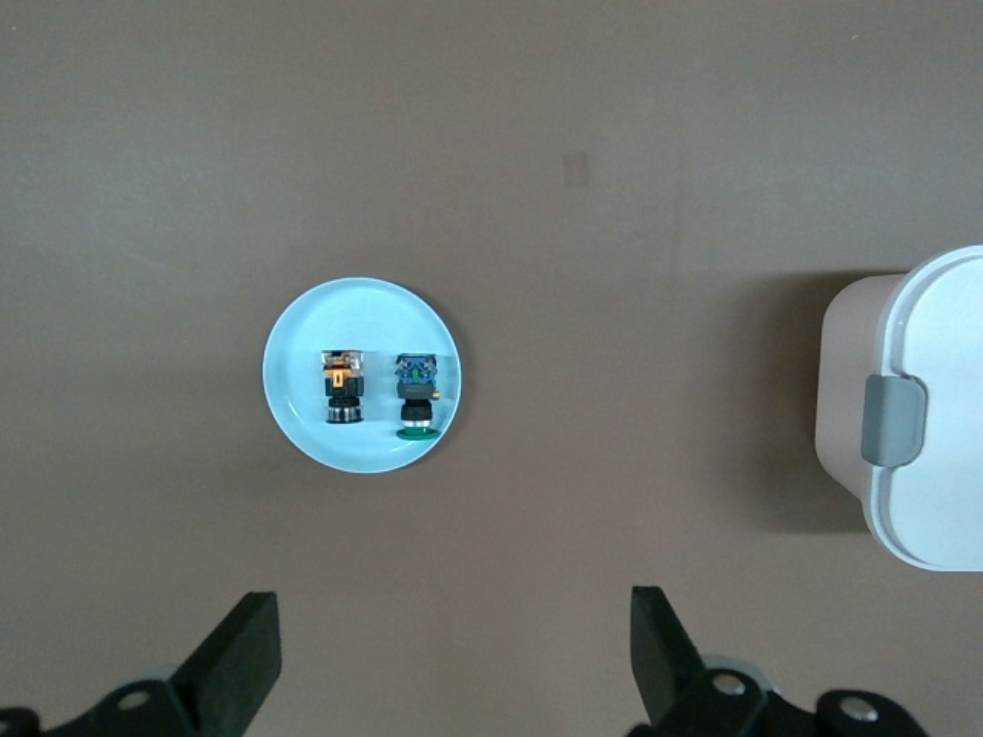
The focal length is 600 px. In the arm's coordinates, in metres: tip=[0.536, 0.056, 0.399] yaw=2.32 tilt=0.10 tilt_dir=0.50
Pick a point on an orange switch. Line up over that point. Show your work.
Orange switch: at (341, 384)
Where the gripper would land: (496, 360)
Gap right in the picture ≈ -0.138 m
Gap up in the picture ≈ -0.013 m
Picture right, in the arm's axes = (cos(yaw), sin(yaw)) = (cos(2.32), sin(2.32)) = (-0.681, 0.732)
Picture up, in the arm's axes = (-sin(yaw), cos(yaw)) = (-0.732, -0.681)
Move = gap right * picture right + gap up * picture up = -0.138 * (-0.681, 0.732) + (-0.013) * (-0.732, -0.681) = (0.103, -0.092) m
Target = tip + move = (0.536, 0.056) + (0.103, -0.092) = (0.639, -0.036) m
Length of the move = sqrt(0.103^2 + (-0.092)^2) = 0.138 m
Lined up before the move (within 0.02 m)? 0.138 >= 0.02, so no
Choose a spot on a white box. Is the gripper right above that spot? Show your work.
White box: at (939, 416)
Where the gripper would land: (496, 360)
Gap right in the picture ≈ 0.312 m
Gap up in the picture ≈ -0.020 m
Picture right, in the arm's axes = (cos(yaw), sin(yaw)) = (cos(2.32), sin(2.32)) = (-0.681, 0.732)
Picture up, in the arm's axes = (-sin(yaw), cos(yaw)) = (-0.732, -0.681)
Move = gap right * picture right + gap up * picture up = 0.312 * (-0.681, 0.732) + (-0.020) * (-0.732, -0.681) = (-0.198, 0.242) m
Target = tip + move = (0.536, 0.056) + (-0.198, 0.242) = (0.338, 0.298) m
Length of the move = sqrt((-0.198)^2 + 0.242^2) = 0.313 m
Lined up (within 0.02 m)? 0.313 >= 0.02, so no
